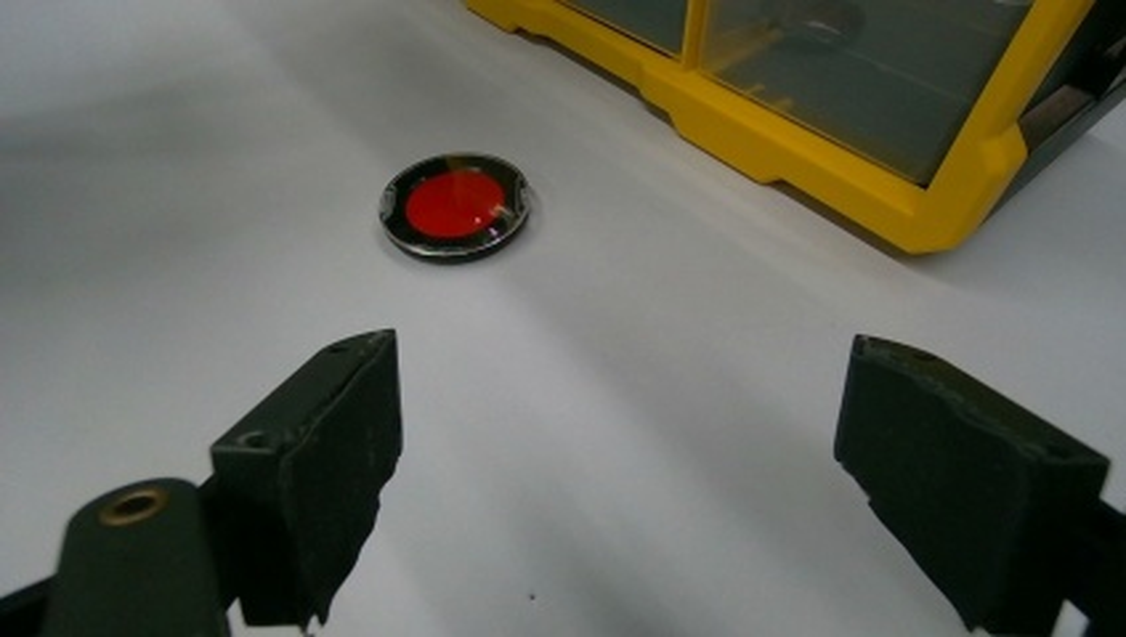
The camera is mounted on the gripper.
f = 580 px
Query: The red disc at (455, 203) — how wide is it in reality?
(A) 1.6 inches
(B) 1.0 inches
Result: A
